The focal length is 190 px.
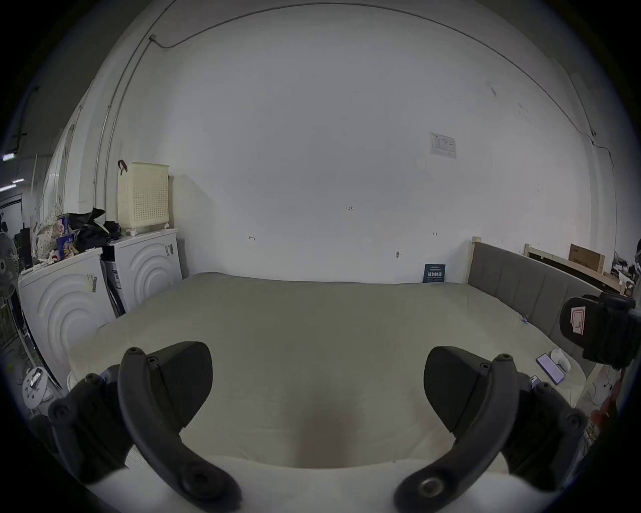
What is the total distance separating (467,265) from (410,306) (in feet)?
2.349

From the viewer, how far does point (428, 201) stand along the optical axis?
1.094m

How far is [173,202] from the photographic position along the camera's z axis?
1.198 meters

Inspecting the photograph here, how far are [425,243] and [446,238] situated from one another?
0.560 feet

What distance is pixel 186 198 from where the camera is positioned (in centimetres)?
118.5

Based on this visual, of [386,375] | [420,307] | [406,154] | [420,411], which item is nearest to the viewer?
[420,411]

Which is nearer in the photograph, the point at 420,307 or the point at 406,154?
the point at 420,307

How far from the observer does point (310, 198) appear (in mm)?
1141

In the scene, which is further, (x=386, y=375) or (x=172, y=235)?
(x=172, y=235)

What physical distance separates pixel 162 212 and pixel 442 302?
6.305 feet

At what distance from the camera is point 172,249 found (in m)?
1.082

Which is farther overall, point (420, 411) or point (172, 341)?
point (172, 341)

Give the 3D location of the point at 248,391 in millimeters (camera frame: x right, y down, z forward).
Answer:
(-188, 351, 390)

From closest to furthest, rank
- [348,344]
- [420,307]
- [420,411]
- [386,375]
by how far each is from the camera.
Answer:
[420,411] < [386,375] < [348,344] < [420,307]

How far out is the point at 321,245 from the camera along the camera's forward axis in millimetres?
1201

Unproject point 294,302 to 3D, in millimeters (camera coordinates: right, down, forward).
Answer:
(-129, 222, 914)

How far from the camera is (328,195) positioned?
1.131 m

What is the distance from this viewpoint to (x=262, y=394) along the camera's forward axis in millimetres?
389

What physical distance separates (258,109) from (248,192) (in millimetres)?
620

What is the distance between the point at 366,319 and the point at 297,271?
617 mm

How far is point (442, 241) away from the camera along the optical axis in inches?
45.13

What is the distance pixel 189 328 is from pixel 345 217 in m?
1.022

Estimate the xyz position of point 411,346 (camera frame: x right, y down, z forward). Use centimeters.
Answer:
(32.0, 31.5, 57.4)
